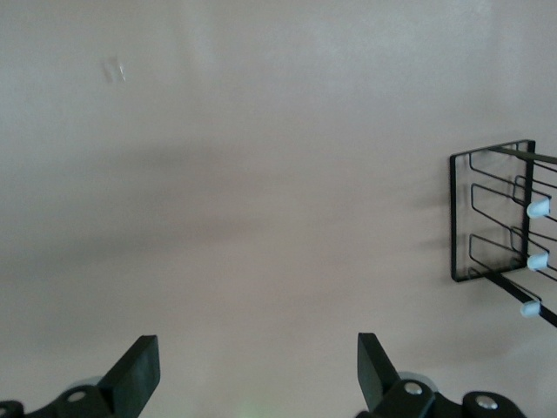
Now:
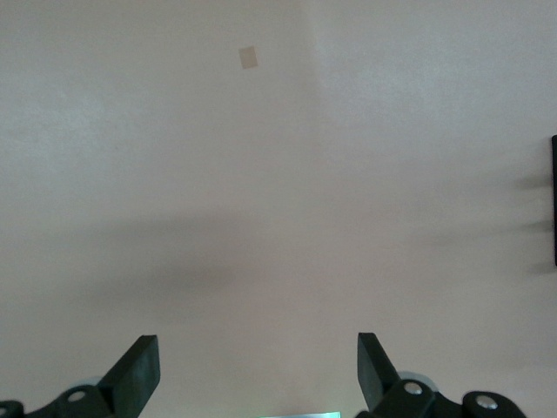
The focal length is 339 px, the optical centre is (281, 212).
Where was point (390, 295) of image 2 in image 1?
[294, 314]
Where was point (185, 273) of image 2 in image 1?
[76, 305]
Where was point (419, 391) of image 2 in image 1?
on the gripper
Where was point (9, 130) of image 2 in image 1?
out of view
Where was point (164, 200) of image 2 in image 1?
[39, 233]
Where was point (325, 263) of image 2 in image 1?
[224, 288]
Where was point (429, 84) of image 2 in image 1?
[323, 102]
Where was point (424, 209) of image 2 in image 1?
[323, 231]
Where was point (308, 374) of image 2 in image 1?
[218, 390]
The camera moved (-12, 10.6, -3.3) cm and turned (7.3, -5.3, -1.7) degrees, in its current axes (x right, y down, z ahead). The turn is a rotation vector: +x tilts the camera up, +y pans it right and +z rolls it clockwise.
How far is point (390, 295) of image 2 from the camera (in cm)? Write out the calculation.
Match in image 1: (294, 314)
Lens distortion: small
With the camera's turn undone = (294, 314) rotated by (-7.3, 5.3, 1.7) degrees = (323, 365)
Parallax in y = 365 - 295 = 70 px
Pixels from centre = 365 - 212 = 153 px
Depth = (focal length * move down - pixels from centre * move ahead) / parallax = (339 * 10.6 - 153 * (-3.3)) / 70 = (3593.4 - (-504.9)) / 70 = 4098.3 / 70 = 58.5 cm
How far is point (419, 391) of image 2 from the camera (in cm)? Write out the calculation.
Match in image 1: it moves with the camera, so can't triangulate
Depth by eye: about 10.1 cm
